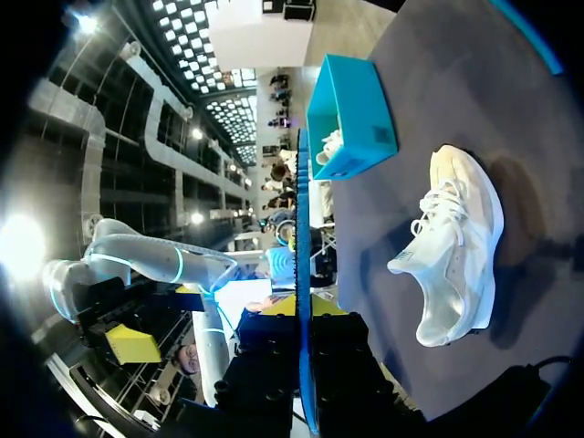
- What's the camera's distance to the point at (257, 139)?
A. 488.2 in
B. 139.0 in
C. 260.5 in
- C.
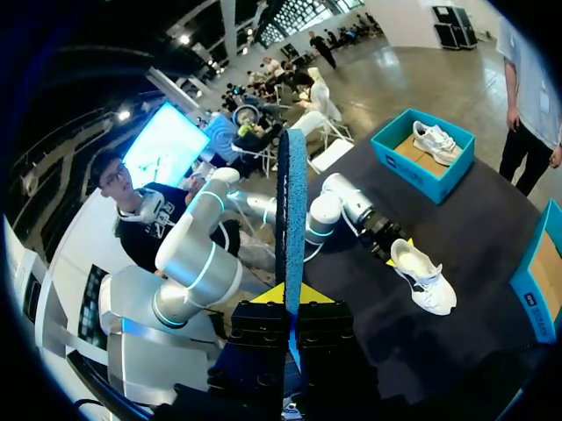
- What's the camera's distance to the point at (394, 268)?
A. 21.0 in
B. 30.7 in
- A.
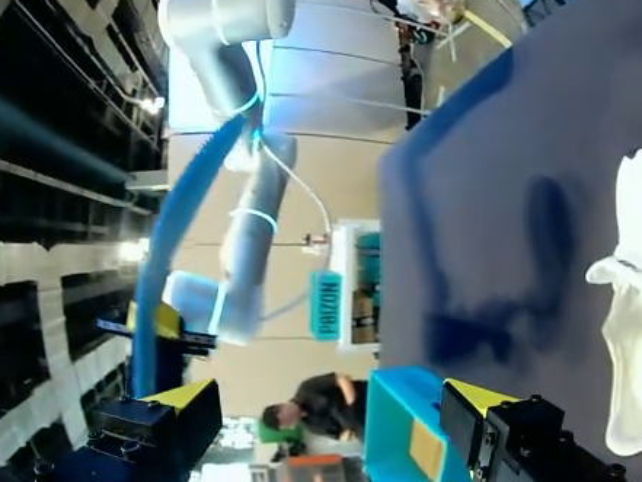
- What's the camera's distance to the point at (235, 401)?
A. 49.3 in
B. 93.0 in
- B.
